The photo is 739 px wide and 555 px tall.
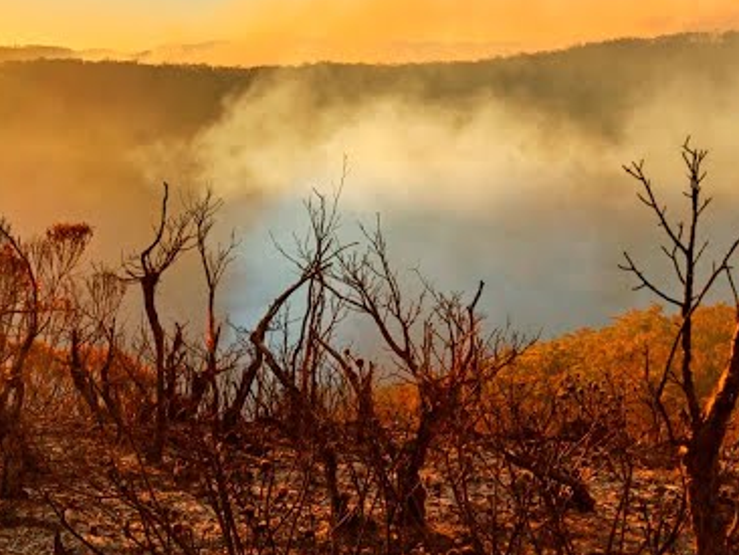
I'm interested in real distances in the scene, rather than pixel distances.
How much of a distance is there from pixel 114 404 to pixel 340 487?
1906 millimetres

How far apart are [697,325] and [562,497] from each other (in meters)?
8.15

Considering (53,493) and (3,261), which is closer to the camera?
(53,493)

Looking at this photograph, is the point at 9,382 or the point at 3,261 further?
the point at 3,261

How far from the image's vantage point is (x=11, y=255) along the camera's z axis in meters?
7.89

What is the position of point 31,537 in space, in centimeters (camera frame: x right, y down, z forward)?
(-178, 138, 530)

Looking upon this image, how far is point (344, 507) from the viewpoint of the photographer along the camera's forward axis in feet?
16.9

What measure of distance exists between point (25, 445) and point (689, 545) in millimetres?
3967

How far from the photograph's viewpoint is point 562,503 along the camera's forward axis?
3.74 m

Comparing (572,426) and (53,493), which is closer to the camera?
(53,493)

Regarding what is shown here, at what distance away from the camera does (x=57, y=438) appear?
24.7 ft

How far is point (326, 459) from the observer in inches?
187

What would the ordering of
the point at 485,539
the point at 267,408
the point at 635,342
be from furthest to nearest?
1. the point at 635,342
2. the point at 267,408
3. the point at 485,539

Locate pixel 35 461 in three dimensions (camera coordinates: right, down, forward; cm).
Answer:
(-214, 118, 646)

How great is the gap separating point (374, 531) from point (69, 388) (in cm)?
418

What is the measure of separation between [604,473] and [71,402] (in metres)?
4.51

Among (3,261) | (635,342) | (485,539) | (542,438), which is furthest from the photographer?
(635,342)

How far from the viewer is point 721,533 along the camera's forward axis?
9.18 ft

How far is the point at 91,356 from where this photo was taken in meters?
8.59

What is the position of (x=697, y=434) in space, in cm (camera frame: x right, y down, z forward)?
(83, 40, 269)

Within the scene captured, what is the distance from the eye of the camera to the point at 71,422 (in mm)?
8180

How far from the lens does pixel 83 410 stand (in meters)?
8.46

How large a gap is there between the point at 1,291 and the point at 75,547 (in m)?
3.49
